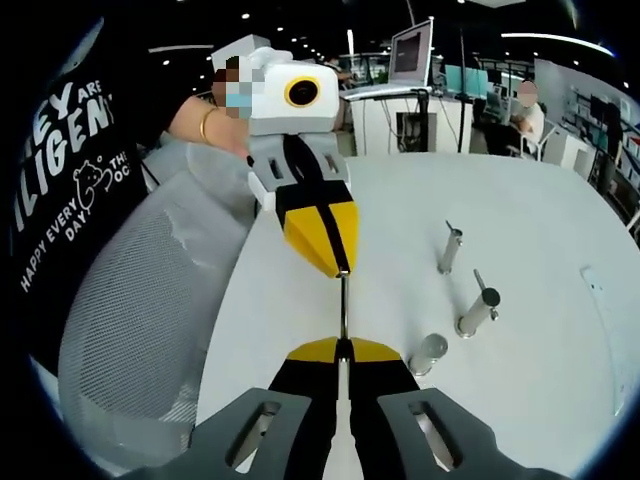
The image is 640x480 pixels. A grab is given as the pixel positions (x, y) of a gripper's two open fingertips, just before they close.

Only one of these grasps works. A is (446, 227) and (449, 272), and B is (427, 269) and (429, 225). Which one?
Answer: A

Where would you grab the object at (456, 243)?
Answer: [[435, 255], [462, 246]]

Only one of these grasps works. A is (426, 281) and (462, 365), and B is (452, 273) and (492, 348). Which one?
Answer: B

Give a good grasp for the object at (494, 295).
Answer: [[454, 284], [494, 332]]

